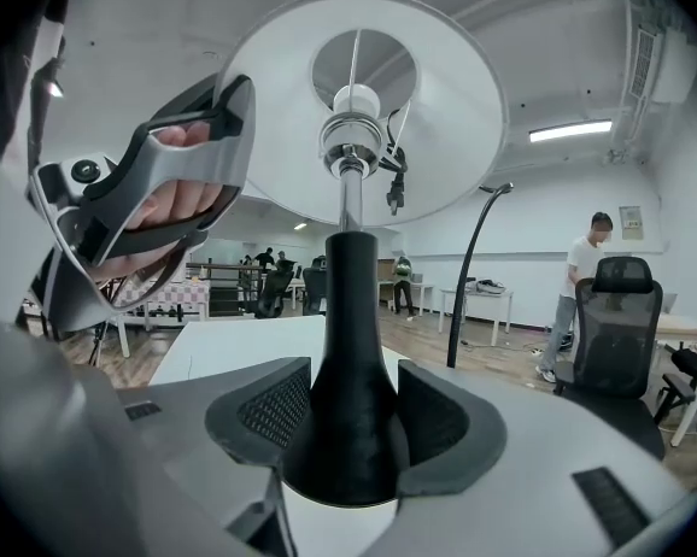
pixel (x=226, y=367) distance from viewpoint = 0.36 m
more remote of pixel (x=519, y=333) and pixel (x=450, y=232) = pixel (x=450, y=232)
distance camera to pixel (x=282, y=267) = 2.42 m
